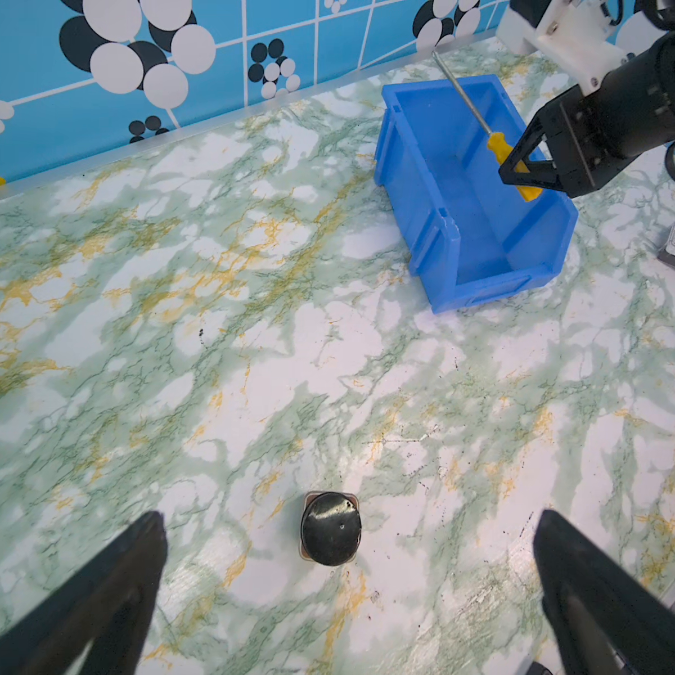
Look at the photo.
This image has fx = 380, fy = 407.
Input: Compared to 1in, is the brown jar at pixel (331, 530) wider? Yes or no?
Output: yes
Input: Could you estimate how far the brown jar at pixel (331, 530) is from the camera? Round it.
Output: approx. 10in
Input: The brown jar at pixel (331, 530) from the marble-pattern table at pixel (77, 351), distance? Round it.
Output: approx. 12in
